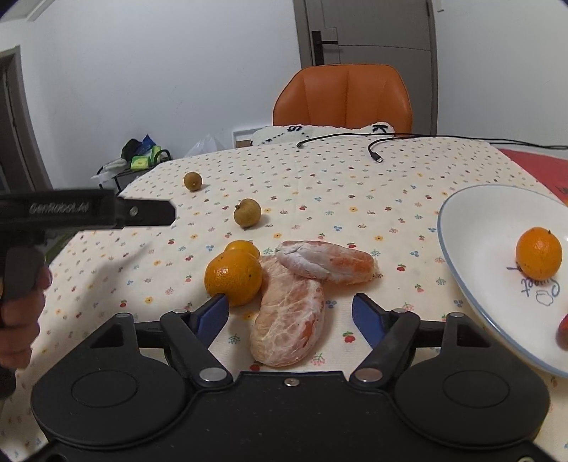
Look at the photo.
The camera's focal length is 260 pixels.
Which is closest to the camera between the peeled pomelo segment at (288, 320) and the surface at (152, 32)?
The peeled pomelo segment at (288, 320)
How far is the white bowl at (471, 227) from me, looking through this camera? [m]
0.186 metres
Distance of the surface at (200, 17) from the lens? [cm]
120.1 centimetres
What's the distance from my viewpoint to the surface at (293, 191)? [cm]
31.6 centimetres
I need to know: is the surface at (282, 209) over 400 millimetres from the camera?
Nope
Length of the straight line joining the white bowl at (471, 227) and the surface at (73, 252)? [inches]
17.9 inches
